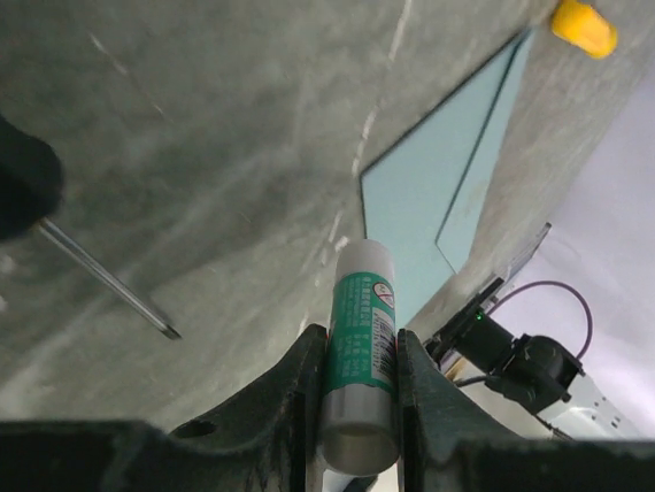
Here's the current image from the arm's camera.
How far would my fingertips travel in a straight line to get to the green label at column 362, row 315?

Estimated at 1.3 cm.

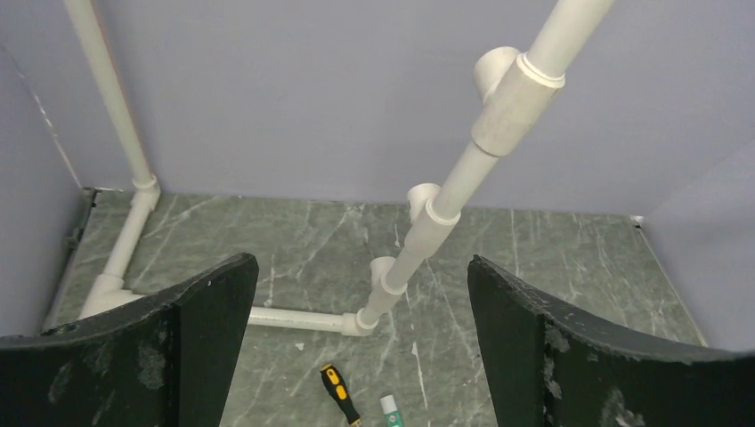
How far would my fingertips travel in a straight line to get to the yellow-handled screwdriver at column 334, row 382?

Estimated at 43.4 cm.

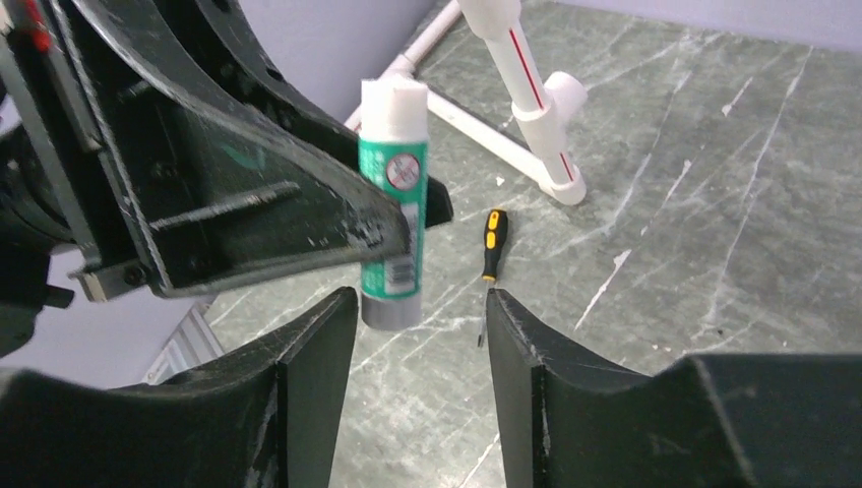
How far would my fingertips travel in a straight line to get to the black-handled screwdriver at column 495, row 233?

Estimated at 36.2 cm.

